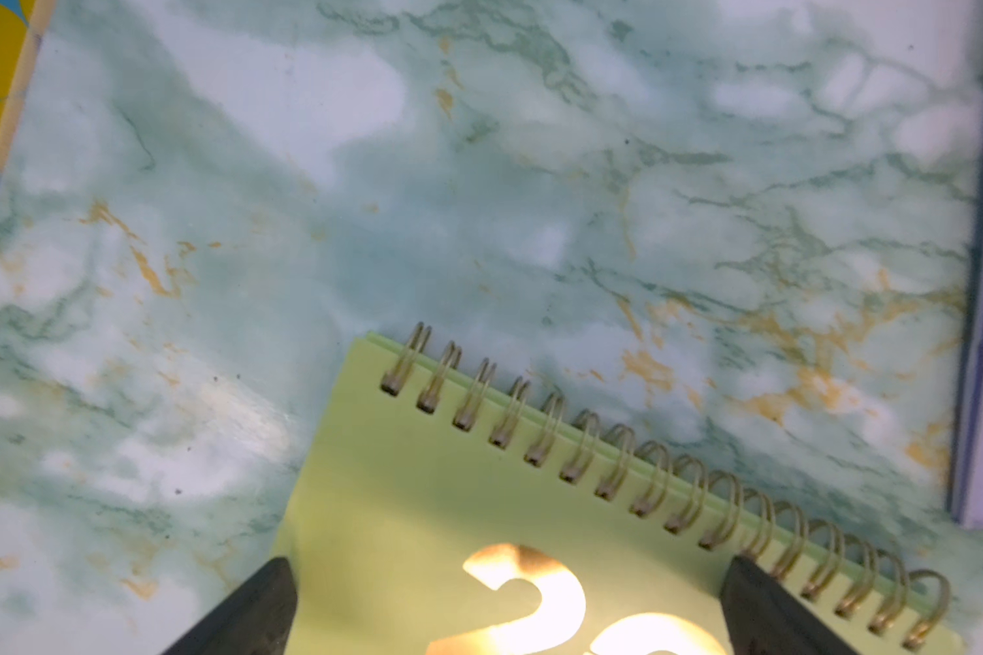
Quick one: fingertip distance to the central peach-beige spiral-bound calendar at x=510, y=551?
The central peach-beige spiral-bound calendar at x=510, y=551 is 0.3 in away.
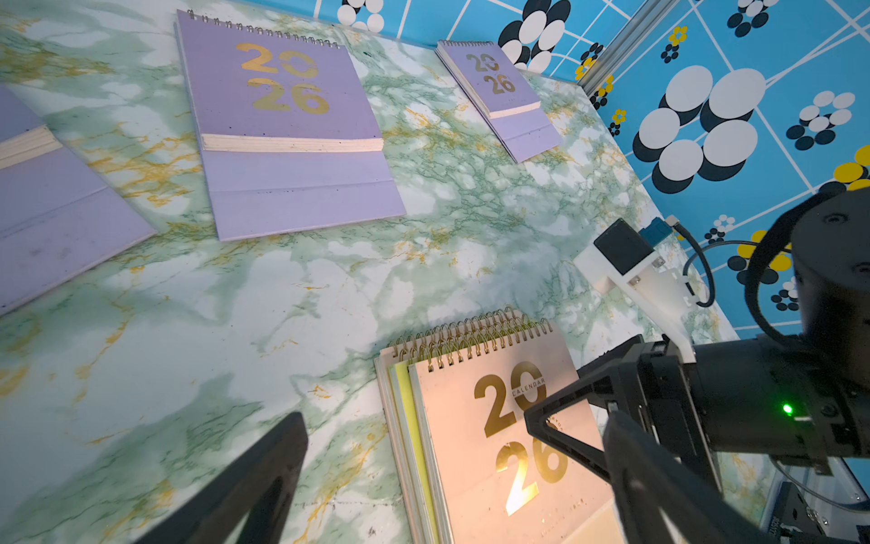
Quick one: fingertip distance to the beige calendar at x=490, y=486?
The beige calendar at x=490, y=486 is 5.8 in away.
